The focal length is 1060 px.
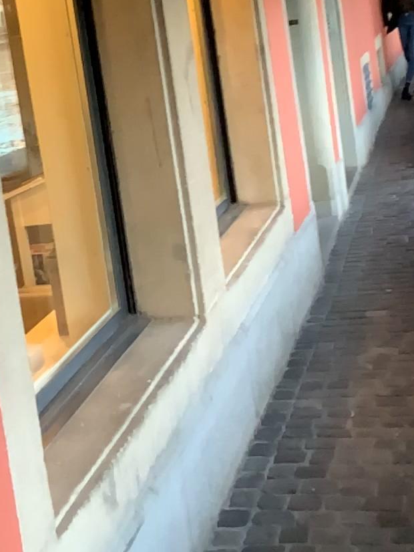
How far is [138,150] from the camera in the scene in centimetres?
313

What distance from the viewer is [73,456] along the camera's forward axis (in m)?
2.36

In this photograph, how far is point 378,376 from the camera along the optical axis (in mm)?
3956

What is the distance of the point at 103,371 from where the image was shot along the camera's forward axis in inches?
112

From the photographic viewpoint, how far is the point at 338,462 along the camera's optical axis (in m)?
3.33

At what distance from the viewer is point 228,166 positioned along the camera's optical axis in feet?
15.4

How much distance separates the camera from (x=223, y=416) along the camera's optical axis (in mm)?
3348

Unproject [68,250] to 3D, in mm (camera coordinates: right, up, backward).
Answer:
(-421, 76, -3250)

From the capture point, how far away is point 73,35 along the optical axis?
3.10m

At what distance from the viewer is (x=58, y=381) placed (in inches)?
108

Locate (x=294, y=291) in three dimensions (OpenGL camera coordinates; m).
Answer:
(0.38, -0.06, -4.71)
